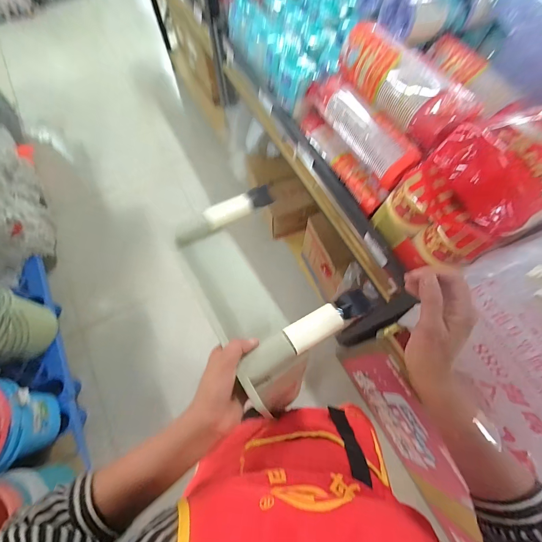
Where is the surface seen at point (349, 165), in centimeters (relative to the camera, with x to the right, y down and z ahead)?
(22.8, -30.7, 80.8)

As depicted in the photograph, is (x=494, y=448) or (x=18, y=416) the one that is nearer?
(x=494, y=448)

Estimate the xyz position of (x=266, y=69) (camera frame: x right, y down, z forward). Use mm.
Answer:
(-16, -672, 926)

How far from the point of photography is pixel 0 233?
4.422ft

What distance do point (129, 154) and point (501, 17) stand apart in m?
2.028

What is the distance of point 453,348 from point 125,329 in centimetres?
169.4

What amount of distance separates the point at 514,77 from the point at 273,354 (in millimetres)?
1147

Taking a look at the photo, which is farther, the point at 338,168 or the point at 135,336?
the point at 135,336

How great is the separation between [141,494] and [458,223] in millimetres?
713

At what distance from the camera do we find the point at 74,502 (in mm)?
279

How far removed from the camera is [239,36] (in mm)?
1026

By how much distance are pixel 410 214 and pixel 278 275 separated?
0.931 m

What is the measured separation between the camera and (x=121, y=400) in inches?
60.28

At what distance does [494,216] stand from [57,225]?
2.127 m

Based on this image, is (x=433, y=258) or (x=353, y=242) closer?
(x=433, y=258)

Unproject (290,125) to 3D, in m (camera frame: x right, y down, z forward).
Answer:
(0.063, -0.464, 0.890)

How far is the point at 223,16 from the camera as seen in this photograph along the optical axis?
105.7 centimetres

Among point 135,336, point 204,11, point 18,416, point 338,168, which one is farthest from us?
point 135,336

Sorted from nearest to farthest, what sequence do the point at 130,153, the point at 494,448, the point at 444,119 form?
the point at 494,448, the point at 444,119, the point at 130,153

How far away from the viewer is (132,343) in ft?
5.273

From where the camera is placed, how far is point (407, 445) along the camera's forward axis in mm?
1078

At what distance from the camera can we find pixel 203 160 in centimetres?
197.9

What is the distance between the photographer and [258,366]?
321mm
